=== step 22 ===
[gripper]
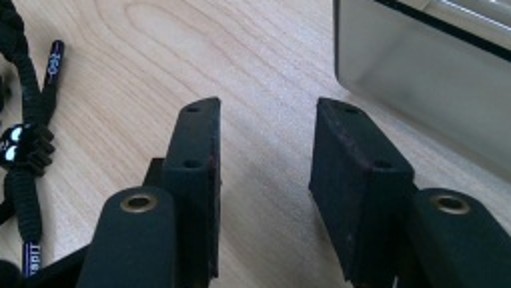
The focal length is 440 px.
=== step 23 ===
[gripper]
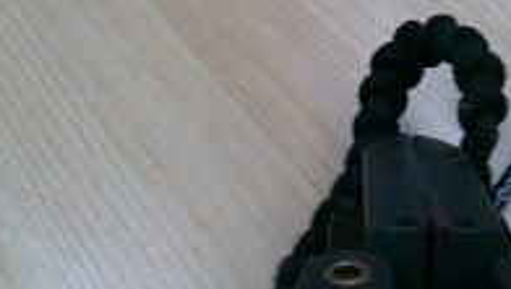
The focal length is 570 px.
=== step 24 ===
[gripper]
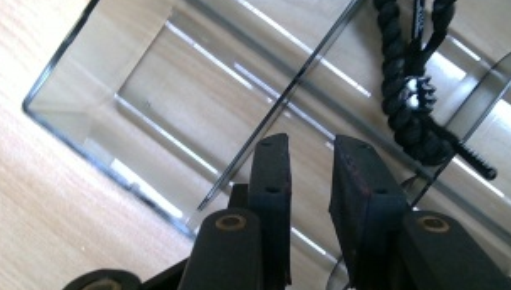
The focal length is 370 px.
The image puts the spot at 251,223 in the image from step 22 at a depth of 109 mm.
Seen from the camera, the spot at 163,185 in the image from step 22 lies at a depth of 73 mm.
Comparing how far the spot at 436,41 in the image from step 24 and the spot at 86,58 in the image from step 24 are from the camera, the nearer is the spot at 436,41 in the image from step 24.
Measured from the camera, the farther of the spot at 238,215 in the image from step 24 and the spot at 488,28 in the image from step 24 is the spot at 488,28 in the image from step 24.
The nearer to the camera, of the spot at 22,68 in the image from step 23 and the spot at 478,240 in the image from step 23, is the spot at 478,240 in the image from step 23.
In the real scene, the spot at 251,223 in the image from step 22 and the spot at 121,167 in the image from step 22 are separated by 41 mm, point to point.
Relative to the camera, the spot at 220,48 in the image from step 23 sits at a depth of 152 mm.
